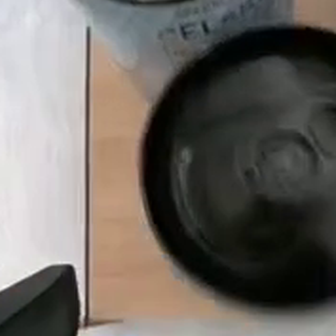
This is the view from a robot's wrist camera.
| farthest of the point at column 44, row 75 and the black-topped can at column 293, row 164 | The point at column 44, row 75 |
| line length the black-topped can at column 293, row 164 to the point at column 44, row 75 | 25.8 centimeters |
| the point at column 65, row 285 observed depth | 10.3 centimeters |
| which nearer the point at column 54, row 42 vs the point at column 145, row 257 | The point at column 145, row 257 |
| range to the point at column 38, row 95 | 34.8 centimeters |
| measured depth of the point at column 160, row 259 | 27.1 centimeters |
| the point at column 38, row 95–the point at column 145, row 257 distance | 12.4 centimeters |
